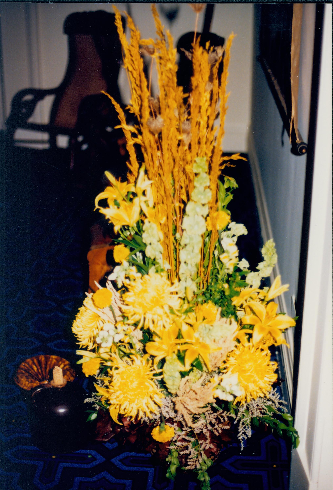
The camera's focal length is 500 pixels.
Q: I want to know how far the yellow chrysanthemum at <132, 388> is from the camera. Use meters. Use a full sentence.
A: In camera coordinates, the yellow chrysanthemum at <132, 388> has a depth of 1.030 m.
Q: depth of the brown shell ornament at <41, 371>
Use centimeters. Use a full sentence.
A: Seen from the camera, the brown shell ornament at <41, 371> lies at a depth of 149.7 cm.
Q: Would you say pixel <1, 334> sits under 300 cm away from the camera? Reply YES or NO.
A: YES
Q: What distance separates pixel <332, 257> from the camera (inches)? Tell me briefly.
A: Pixel <332, 257> appears at a camera distance of 42.4 in.
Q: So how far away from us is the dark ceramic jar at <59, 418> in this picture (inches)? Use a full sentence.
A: From where the picture was taken, the dark ceramic jar at <59, 418> is about 51.2 in away.
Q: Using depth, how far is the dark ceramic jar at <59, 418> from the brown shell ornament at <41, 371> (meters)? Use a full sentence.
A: The brown shell ornament at <41, 371> lies at a distance from the dark ceramic jar at <59, 418> of about 0.229 m.
